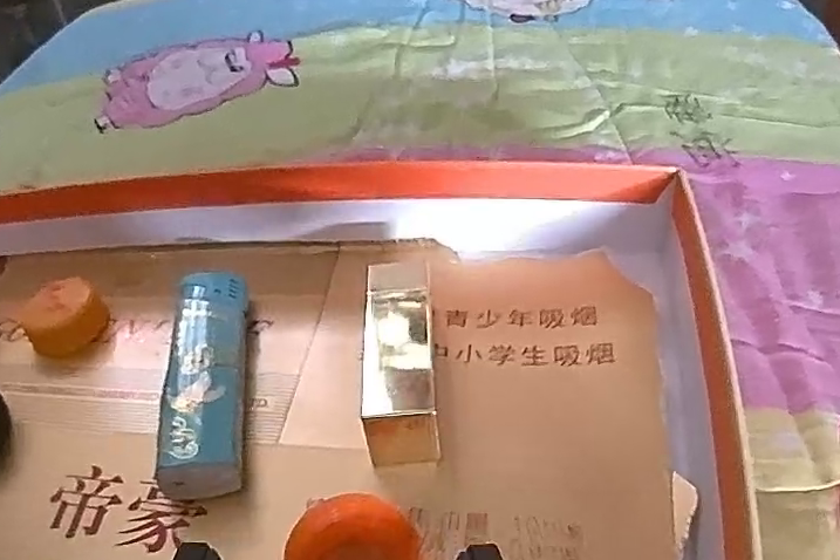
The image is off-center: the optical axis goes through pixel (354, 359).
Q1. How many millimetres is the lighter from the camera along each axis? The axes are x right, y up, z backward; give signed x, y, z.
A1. (-38, -2, -194)

